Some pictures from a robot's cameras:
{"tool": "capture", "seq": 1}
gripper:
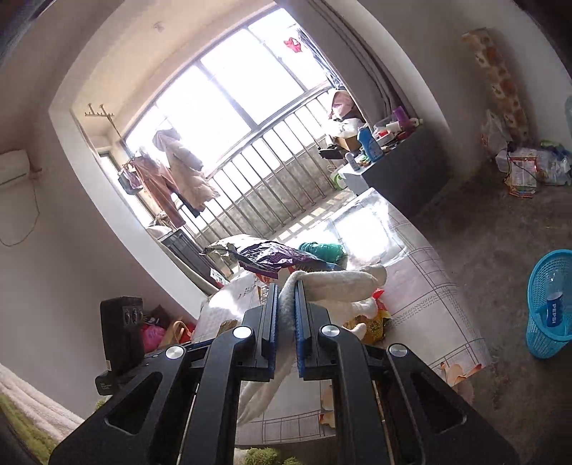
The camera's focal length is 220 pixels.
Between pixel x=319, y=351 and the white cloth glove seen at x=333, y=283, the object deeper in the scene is the white cloth glove seen at x=333, y=283.
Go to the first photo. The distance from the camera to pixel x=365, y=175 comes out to 104.7 centimetres.
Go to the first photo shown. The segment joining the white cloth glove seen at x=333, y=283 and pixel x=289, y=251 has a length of 20.2 centimetres.
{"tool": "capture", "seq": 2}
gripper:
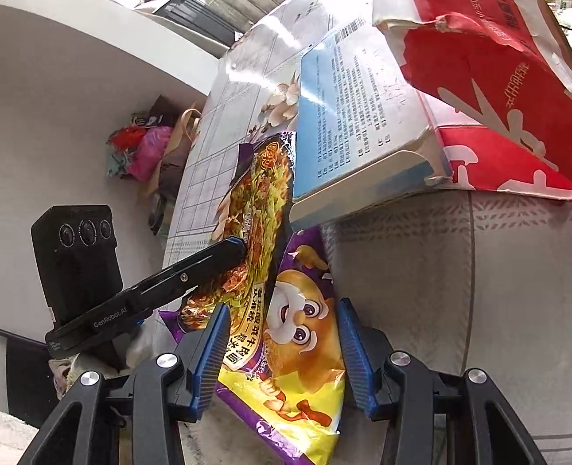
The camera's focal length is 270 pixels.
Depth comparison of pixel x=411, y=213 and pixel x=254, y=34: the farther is pixel x=254, y=34.
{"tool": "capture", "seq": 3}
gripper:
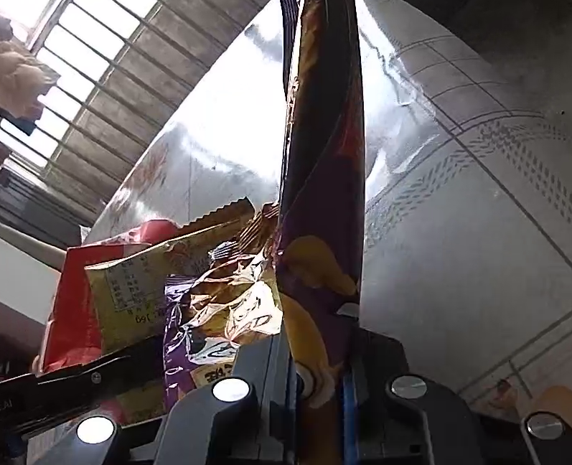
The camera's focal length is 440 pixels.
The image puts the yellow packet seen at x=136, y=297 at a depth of 20.6 centimetres.
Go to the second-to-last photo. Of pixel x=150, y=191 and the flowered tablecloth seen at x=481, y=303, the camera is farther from pixel x=150, y=191.
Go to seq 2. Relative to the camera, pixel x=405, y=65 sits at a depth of 6.8 centimetres.
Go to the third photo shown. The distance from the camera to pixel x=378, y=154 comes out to 21.9 centimetres.
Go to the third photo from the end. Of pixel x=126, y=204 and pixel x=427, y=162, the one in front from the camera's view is pixel x=427, y=162.
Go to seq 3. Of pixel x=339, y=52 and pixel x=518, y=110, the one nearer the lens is pixel x=339, y=52.
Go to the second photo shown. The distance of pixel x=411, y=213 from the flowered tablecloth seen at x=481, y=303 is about 5.1 centimetres.
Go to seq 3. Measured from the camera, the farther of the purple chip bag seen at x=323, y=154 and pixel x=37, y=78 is pixel x=37, y=78.
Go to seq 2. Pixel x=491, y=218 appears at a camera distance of 8.5 centimetres.
